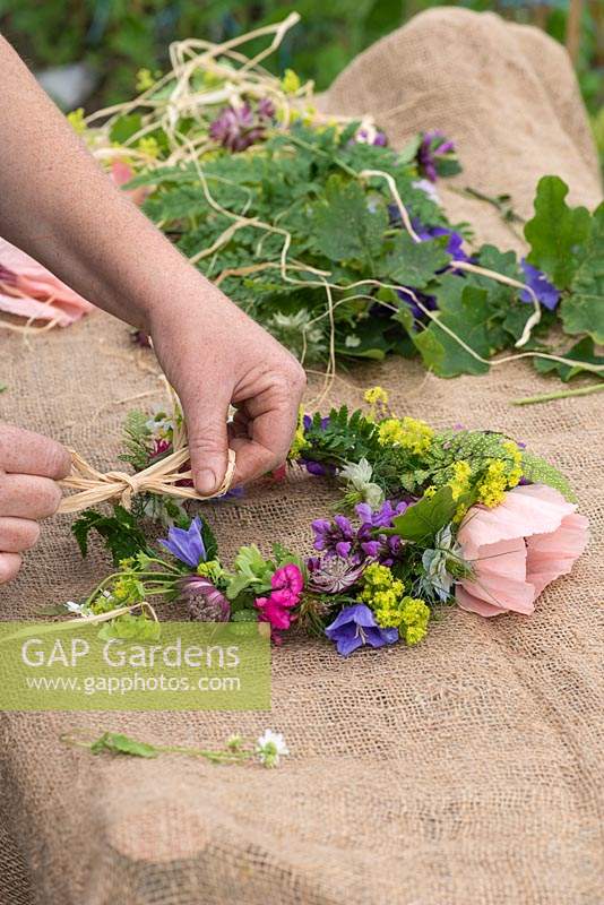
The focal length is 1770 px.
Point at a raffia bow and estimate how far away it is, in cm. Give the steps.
Location: (134, 482)
Edge pixels: (63, 487), (233, 471)
Apparent span = sqrt((233 - 63)^2 + (487 - 471)^2) = 171 px
Actual span: about 10.6 cm
Depth = focal length * actual span / apparent span = 1770 * 10.6 / 171 = 109.7 cm
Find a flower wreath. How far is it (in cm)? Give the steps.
Location: (364, 550)
Edge pixels: (84, 554), (577, 514)
Apparent span = sqrt((577 - 84)^2 + (554 - 514)^2) = 495 px
Actual span: about 30.3 cm
Depth = focal length * actual span / apparent span = 1770 * 30.3 / 495 = 108.3 cm
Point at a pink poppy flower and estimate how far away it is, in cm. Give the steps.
Location: (518, 549)
Edge pixels: (462, 608), (566, 500)
Apparent span = sqrt((566 - 462)^2 + (608 - 500)^2) = 150 px
Actual span: about 9.1 cm
Depth = focal length * actual span / apparent span = 1770 * 9.1 / 150 = 107.4 cm
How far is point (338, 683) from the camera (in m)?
1.04
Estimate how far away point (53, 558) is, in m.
1.14
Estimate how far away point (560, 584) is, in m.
1.11
